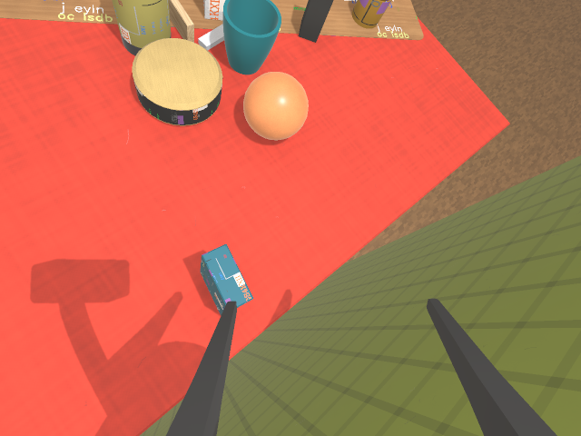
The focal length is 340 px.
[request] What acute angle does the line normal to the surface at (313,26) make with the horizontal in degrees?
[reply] 0°
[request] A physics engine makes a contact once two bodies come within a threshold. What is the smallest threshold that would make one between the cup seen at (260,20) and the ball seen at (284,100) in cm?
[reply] 2.6 centimetres
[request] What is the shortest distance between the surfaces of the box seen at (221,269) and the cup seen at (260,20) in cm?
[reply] 21.0 centimetres
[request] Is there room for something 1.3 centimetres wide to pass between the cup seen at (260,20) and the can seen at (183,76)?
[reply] yes
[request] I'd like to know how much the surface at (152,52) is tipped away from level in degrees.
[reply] 0°
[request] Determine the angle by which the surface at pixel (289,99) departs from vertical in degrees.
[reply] 66°
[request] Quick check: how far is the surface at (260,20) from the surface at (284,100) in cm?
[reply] 12.1 centimetres
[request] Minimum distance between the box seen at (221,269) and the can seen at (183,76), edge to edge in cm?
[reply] 14.6 centimetres
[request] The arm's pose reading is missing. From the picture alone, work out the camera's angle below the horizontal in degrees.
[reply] 66°
